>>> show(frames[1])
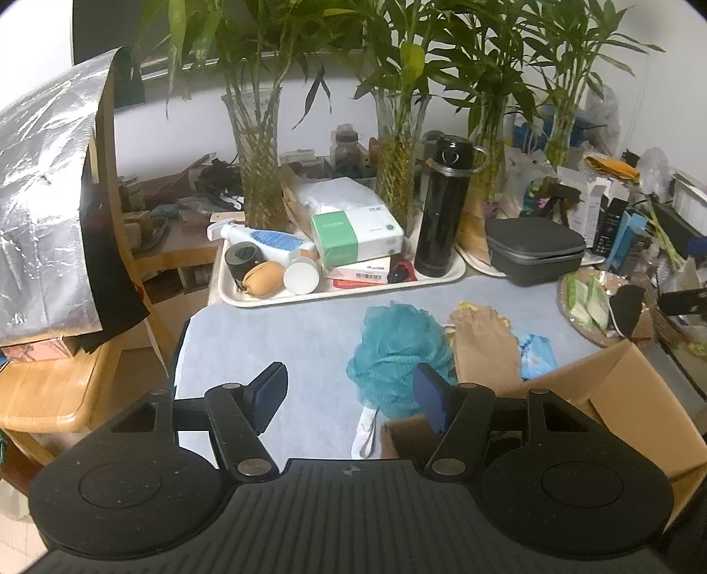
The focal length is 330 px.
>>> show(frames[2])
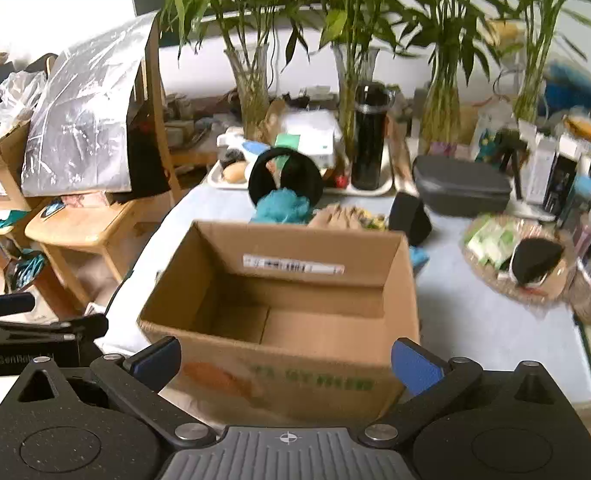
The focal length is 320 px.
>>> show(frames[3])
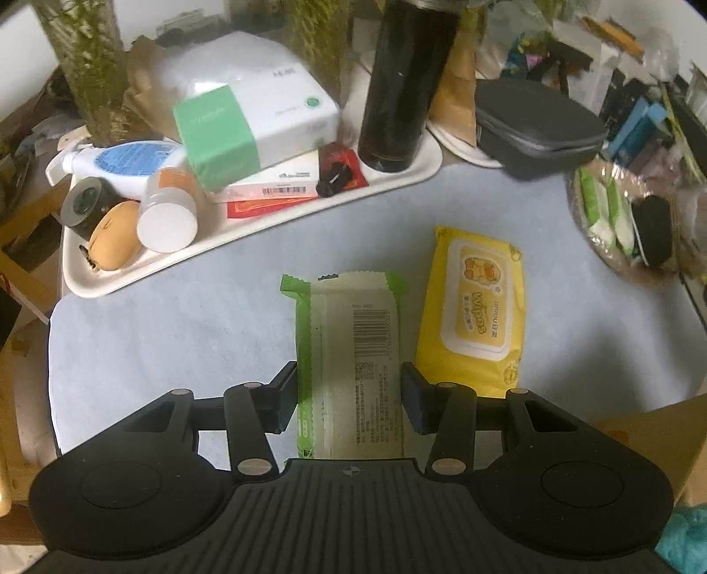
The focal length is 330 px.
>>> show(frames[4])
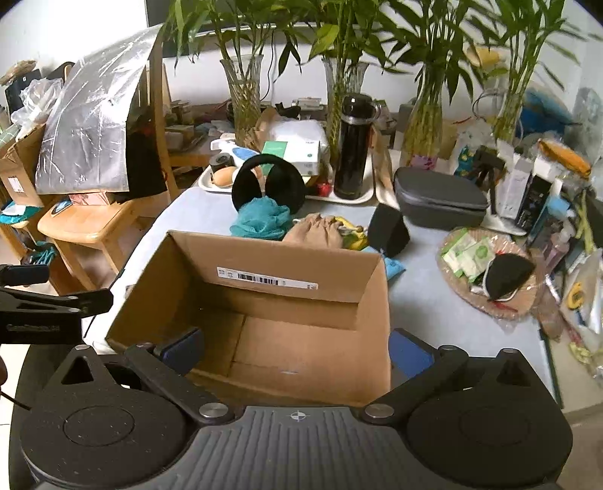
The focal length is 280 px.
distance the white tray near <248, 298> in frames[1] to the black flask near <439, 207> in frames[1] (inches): 13.0
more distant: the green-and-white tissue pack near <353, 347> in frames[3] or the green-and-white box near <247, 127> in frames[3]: green-and-white box
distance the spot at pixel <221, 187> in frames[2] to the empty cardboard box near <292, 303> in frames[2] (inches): 15.1
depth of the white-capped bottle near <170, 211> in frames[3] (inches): 8.8
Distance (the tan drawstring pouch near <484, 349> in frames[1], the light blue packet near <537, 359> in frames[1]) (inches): 4.1
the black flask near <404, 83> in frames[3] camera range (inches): 9.3
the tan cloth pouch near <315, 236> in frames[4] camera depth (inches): 17.5
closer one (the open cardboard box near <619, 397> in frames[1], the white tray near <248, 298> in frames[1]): open cardboard box
